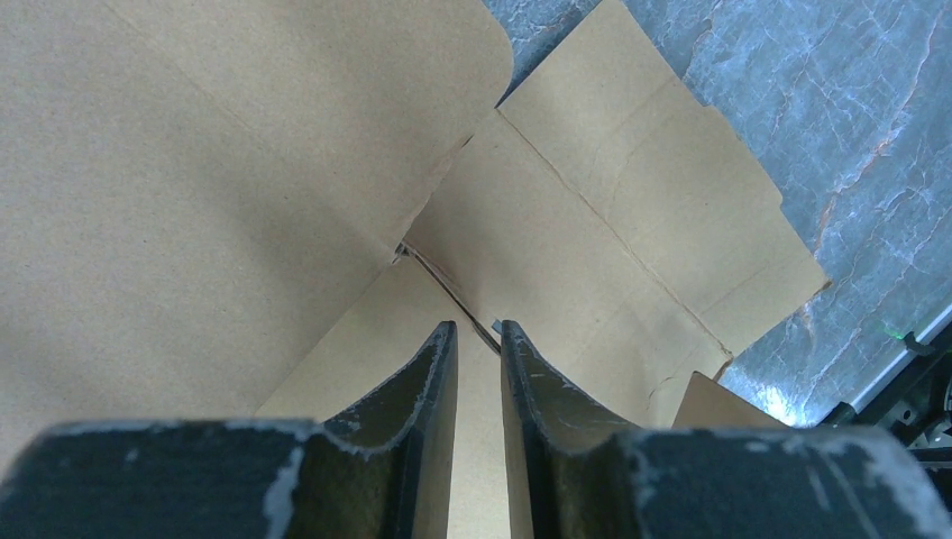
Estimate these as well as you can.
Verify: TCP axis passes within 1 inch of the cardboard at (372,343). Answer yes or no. no
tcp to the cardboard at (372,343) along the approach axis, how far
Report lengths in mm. About 20 millimetres.
